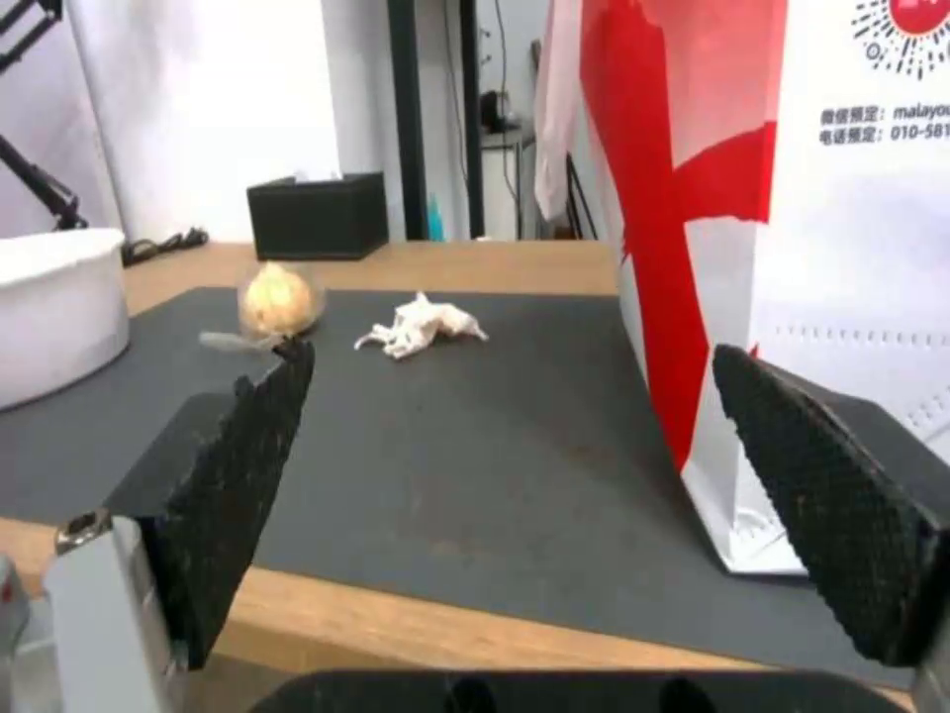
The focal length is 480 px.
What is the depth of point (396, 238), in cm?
108.8
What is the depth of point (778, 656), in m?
0.218
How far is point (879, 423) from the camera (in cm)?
8.7
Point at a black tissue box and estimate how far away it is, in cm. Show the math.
Position in the image: (312, 219)
Edge pixels: (253, 222), (386, 214)
Size in the image = sqrt((386 - 253)^2 + (222 - 214)^2) = 133 px
Physical size ≈ 22.6 cm
Distance from the camera = focal length * physical size / size in the image = 480 * 22.6 / 133 = 81.6 cm
